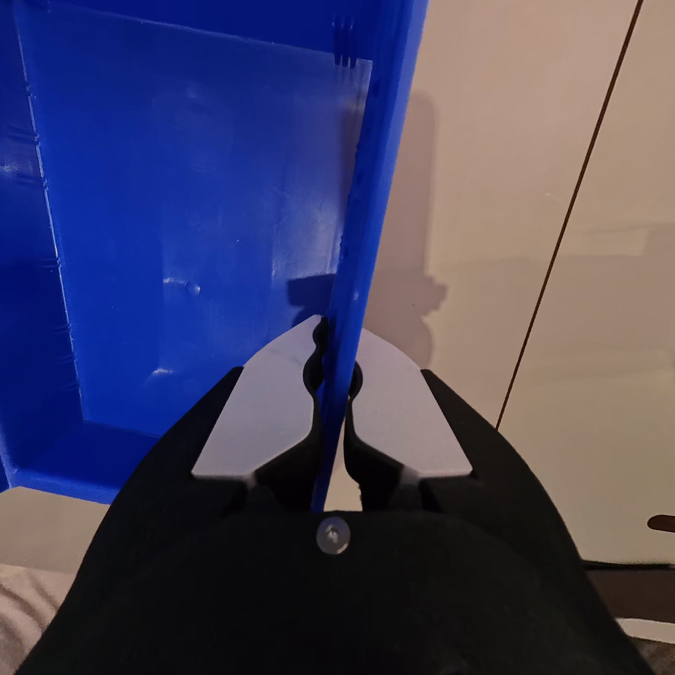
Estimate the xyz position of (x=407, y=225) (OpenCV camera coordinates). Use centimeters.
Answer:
(4.5, -7.2, 18.1)

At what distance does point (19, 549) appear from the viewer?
1.021ft

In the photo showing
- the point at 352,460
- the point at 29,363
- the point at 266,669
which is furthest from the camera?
the point at 29,363

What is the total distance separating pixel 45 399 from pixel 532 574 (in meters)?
0.27

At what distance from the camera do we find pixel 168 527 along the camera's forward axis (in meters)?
0.06

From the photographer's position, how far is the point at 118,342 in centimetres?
20.3

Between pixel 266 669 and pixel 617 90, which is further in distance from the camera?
pixel 617 90

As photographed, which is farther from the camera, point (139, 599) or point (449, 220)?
point (449, 220)

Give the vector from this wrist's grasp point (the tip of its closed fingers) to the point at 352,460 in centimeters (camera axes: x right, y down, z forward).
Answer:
(0.5, 3.9, -7.0)

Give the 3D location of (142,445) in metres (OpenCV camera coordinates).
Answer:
(-0.152, 0.085, 0.221)

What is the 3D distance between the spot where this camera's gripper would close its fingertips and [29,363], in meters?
0.20

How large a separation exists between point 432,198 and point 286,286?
0.11 m

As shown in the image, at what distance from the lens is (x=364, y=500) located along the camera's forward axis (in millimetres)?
228

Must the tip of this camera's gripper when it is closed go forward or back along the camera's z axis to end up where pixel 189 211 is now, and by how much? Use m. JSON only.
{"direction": "forward", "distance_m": 0.026}

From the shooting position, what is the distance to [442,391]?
0.09 m

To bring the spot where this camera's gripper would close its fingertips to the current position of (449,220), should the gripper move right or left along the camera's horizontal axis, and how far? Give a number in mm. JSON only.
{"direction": "right", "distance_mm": 72}

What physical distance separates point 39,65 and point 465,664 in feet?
0.91

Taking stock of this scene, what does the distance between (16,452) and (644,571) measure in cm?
53.4

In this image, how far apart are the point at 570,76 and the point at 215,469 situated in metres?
0.24

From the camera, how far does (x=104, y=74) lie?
14.8 cm

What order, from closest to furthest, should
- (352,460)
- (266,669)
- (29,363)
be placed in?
(266,669), (352,460), (29,363)

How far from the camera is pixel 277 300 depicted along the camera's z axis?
7.34 inches

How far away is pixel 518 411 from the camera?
0.23m

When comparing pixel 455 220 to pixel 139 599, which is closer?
pixel 139 599

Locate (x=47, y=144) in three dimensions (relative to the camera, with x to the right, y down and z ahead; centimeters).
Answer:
(-16.6, -11.0, 16.2)

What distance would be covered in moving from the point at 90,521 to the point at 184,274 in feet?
0.94

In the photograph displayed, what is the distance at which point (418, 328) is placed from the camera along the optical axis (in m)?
0.20
